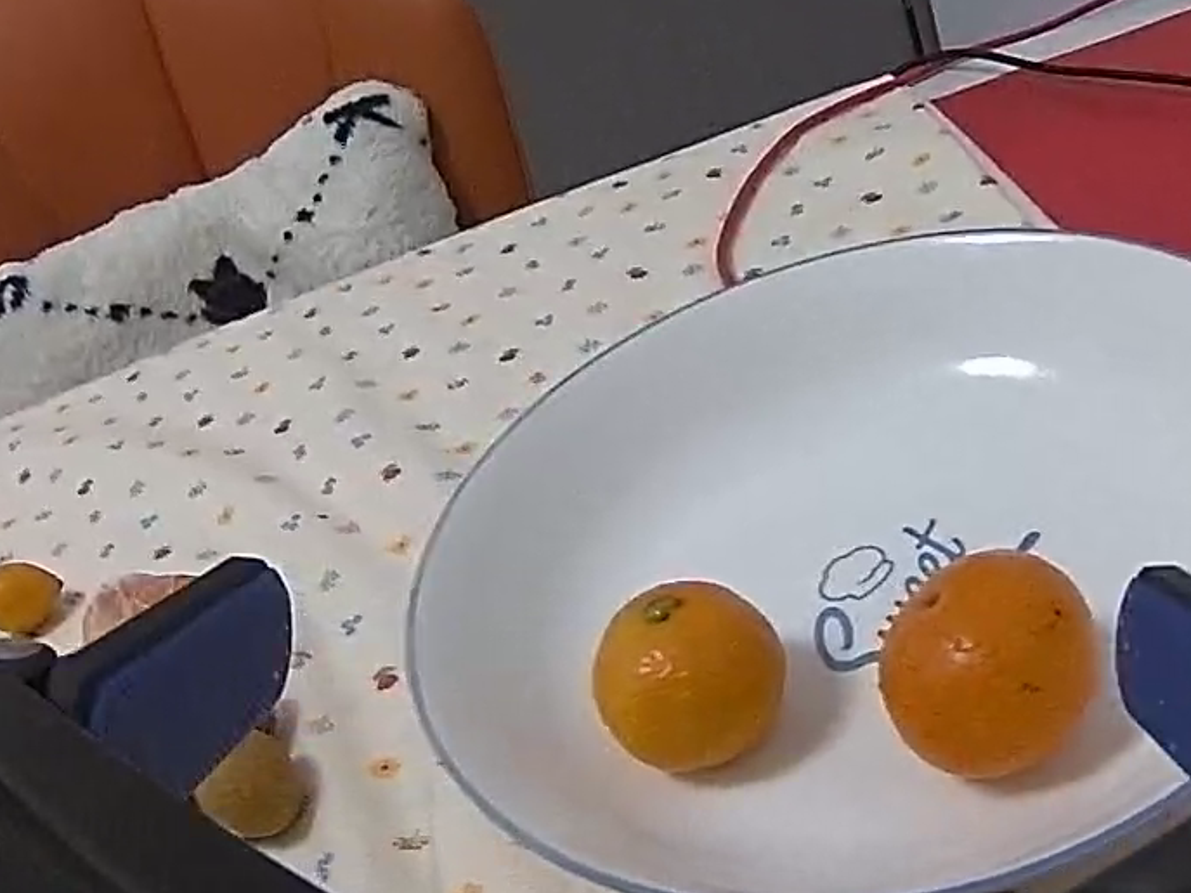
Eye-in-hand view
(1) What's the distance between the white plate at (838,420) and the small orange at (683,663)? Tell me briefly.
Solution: Approximately 10.8 centimeters.
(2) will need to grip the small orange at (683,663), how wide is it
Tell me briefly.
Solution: roughly 3.8 centimeters
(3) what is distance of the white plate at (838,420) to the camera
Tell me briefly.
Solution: Its depth is about 33.6 centimeters.
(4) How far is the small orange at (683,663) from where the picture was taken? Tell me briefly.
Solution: Approximately 24.2 centimeters.
